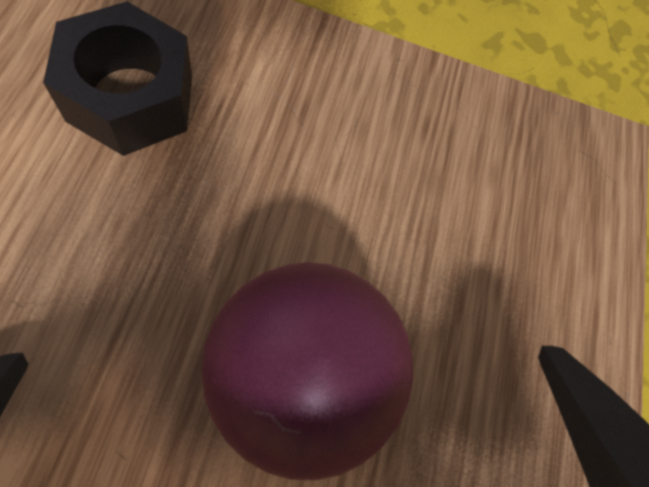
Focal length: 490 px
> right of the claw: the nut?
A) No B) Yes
A
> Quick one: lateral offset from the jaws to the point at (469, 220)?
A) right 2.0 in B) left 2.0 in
A
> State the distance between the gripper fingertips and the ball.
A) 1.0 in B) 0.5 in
A
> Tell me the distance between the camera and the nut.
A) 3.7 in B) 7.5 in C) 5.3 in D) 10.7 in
C
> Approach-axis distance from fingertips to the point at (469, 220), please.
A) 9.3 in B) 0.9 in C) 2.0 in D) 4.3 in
C
